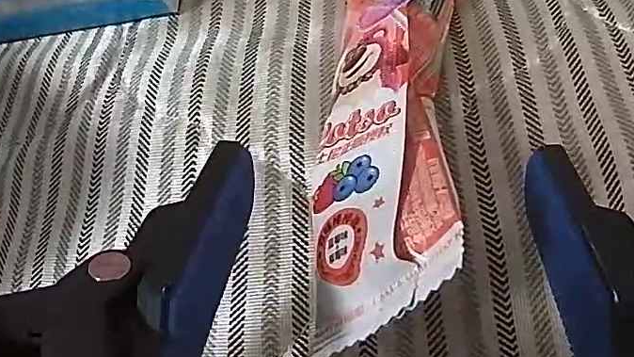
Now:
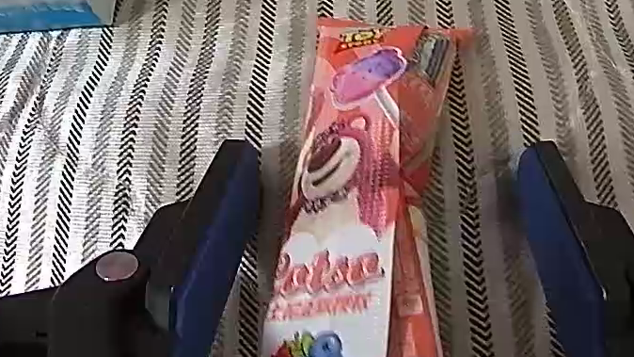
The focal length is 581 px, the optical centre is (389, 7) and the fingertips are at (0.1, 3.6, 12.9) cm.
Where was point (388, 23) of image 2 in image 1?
out of view
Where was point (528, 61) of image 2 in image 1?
[513, 11]
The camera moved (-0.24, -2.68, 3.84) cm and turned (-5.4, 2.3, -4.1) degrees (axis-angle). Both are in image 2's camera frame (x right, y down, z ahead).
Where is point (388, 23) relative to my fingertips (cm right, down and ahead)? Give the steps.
In image 1: out of view, so can't triangulate
Depth by eye ≈ 15.1 cm
Right of the camera = (x − centre x) × depth ÷ focal length = (388 − 389) × 15.1 ÷ 581 = 0.0 cm
Down from the camera = (y − centre y) × depth ÷ focal length = (23 − 7) × 15.1 ÷ 581 = 0.4 cm
Offset = (right, down, depth) − fingertips = (0.0, 0.4, 15.1) − (0.1, 3.6, 12.9) = (-0.1, -3.2, 2.2) cm
Between the fingers? no
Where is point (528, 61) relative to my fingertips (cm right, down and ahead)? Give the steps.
In image 1: (513, 11)
Lens distortion: small
With the camera's turn undone = (513, 11) rotated by (5.4, -2.3, 4.1) degrees = (491, -36)
Parallax in y = -36 − 61 = -97 px
Pixels from centre = -36 − 7 = -43 px
Depth = (focal length × move down − pixels from centre × move ahead) ÷ parallax = (581 × (-2.68) − (-43) × 3.84) ÷ (-97) = (-1557.08 − (-165.12)) ÷ (-97) = -1391.96 ÷ (-97) = 14.4 cm
Right of the camera = (x − centre x) × depth ÷ focal length = (528 − 389) × 14.4 ÷ 581 = 3.4 cm
Down from the camera = (y − centre y) × depth ÷ focal length = (61 − 7) × 14.4 ÷ 581 = 1.3 cm
Offset = (right, down, depth) − fingertips = (3.4, 1.3, 14.4) − (0.1, 3.6, 12.9) = (3.3, -2.3, 1.5) cm
Between the fingers? no
